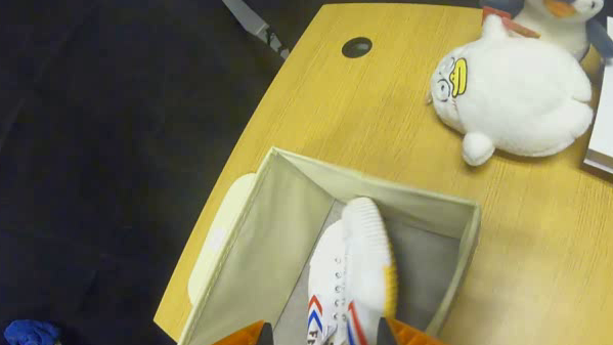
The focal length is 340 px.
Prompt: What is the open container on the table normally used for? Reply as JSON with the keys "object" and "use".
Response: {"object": "open storage box", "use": "keeping things stored and tidy"}

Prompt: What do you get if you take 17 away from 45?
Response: It comes to 28

Prompt: Okay, how far behind the table seen at 578,293 does the spot at 270,125 sit? Give it in centimetres.
Response: 33.3

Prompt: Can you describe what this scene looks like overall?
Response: A light wooden table holds an open beige-grey box with white shoes inside, and plush toys sit near the top right. A dark surface fills the left side beyond the table's edge. Orange and black gripper fingers show at the bottom.

Prompt: Please estimate how far the spot at 270,125 lies from the spot at 112,286. Give it in centimetres.
Response: 77.8

Prompt: Say how far the open storage box seen at 445,252 is from the table seen at 578,293. Give it in centimetres.
Response: 17.4

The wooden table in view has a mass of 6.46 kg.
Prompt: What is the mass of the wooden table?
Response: The wooden table has a mass of 6.46 kg.

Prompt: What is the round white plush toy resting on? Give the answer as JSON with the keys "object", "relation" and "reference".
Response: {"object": "white plush toy", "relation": "on", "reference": "wooden table"}

Prompt: Estimate depth: the open storage box seen at 445,252. Give it in centimetres.
Response: 34.5

